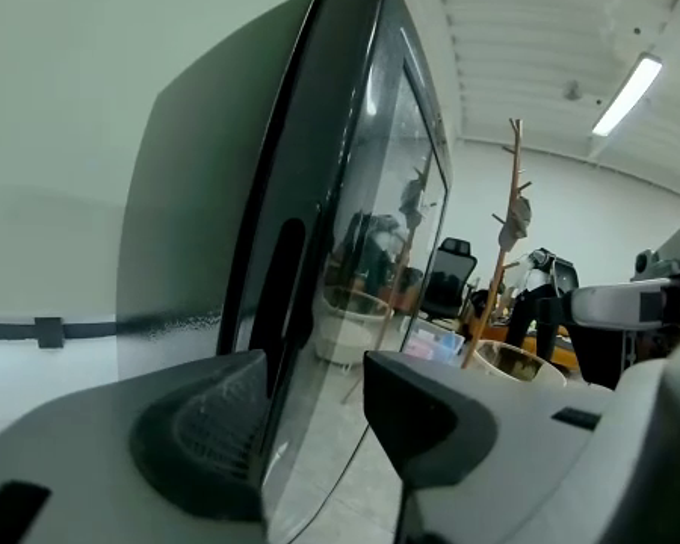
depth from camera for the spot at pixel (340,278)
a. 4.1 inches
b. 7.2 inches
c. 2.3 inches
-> a
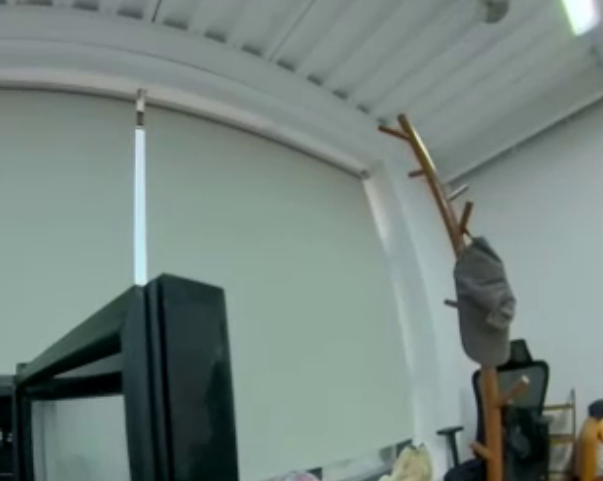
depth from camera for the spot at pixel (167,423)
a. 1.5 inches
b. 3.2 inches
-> b
